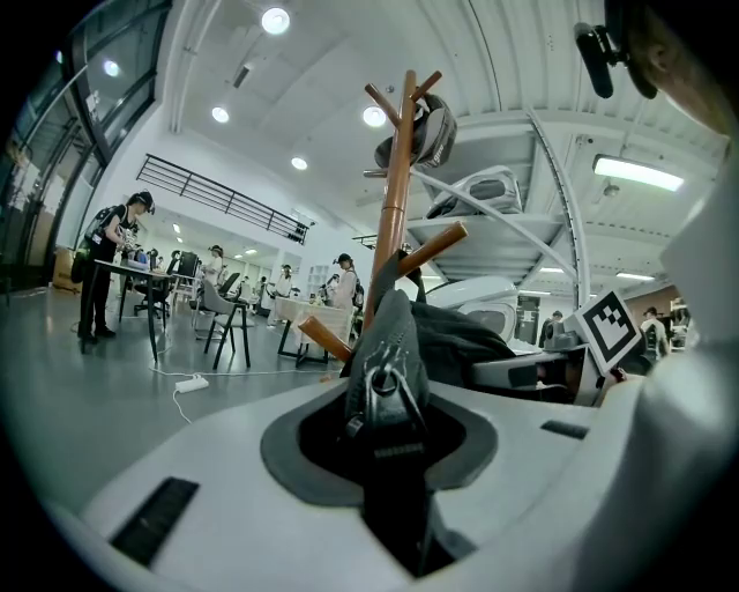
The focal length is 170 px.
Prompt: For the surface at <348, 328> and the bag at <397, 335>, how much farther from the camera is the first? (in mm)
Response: 2082 millimetres more distance.

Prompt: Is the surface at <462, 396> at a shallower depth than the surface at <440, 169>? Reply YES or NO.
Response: YES

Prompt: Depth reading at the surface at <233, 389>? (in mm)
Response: 1040 millimetres.

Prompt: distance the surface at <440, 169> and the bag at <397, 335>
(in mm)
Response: I get 988 millimetres.

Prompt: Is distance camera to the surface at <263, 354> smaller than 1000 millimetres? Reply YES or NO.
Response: NO

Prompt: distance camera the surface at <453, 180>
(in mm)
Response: 811 millimetres.

